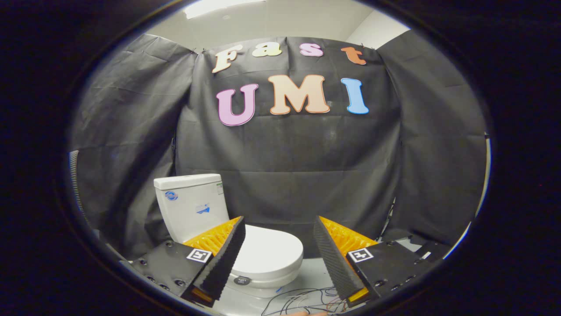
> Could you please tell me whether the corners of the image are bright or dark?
They are dark.
> How far into the scene is the spot at 307,153, counting from the camera (cm)?
78.1 centimetres
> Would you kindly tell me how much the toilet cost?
Sorry, the photo can't show that.
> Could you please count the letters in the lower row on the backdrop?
There are three letters in the lower row.
> Estimate the camera's range to the toilet at 193,206. [cm]
53.0 centimetres
